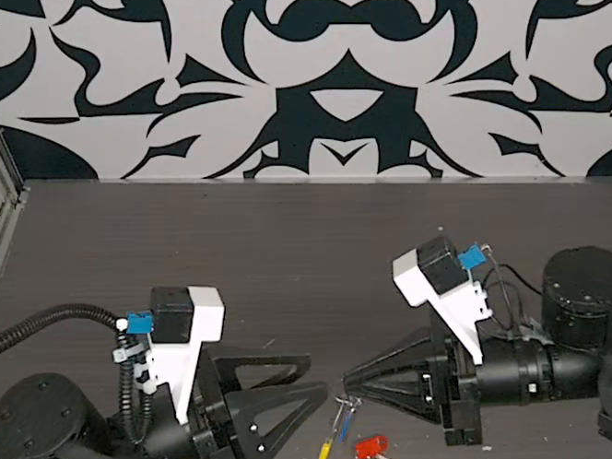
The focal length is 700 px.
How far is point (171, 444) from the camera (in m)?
0.494
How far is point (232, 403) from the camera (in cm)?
48.3
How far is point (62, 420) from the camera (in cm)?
42.7
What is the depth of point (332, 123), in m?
1.179
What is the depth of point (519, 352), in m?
0.516
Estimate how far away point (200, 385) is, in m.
0.506
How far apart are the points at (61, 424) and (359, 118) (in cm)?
84.4
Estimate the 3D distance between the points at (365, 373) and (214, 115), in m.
0.723
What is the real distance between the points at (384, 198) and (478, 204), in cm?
16.8
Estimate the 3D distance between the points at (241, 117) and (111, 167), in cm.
26.6
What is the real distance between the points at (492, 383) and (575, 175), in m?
0.869
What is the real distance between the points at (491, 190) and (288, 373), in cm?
80.1
